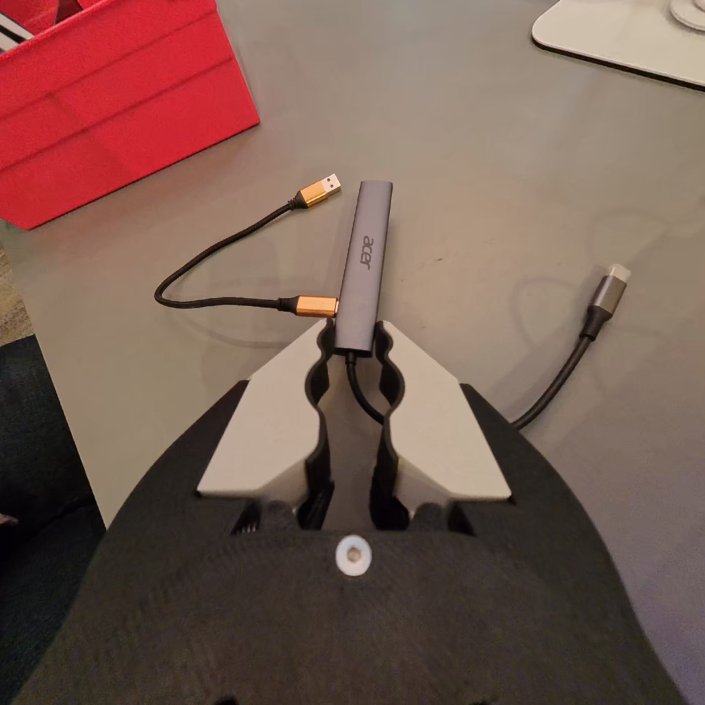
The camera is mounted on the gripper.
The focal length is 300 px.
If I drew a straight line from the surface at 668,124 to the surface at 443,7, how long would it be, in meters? Roughly 0.249 meters in a straight line.
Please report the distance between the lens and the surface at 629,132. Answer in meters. It's roughly 0.189 meters from the lens.
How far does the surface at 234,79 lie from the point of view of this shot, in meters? Approximately 0.248 meters.
